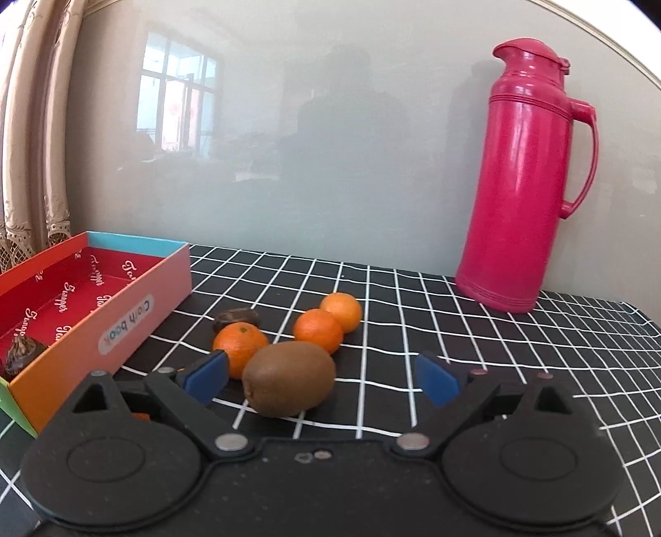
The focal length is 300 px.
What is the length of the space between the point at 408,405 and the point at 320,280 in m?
0.217

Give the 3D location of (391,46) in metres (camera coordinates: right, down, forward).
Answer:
(0.102, -0.358, 0.357)

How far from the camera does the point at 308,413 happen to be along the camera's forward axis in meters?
0.196

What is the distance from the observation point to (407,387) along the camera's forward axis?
0.743 feet

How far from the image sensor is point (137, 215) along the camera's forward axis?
0.514 m

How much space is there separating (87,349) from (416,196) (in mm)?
452

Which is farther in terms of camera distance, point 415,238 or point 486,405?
point 415,238

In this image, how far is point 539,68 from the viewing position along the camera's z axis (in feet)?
0.825

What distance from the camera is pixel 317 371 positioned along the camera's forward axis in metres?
0.185

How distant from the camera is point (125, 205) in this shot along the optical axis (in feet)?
1.667

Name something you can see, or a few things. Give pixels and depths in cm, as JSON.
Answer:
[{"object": "bench", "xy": [455, 331], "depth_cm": 31.0}, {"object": "kiwi", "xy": [289, 378], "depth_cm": 17.0}]

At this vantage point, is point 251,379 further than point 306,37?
No

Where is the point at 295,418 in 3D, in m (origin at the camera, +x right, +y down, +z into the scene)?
(-0.019, 0.091, 0.190)

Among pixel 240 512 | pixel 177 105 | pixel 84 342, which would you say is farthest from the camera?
pixel 177 105

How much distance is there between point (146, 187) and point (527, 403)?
0.614 meters

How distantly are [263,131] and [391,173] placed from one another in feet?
0.685

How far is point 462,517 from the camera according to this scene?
3.5 centimetres

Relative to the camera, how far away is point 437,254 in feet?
1.551
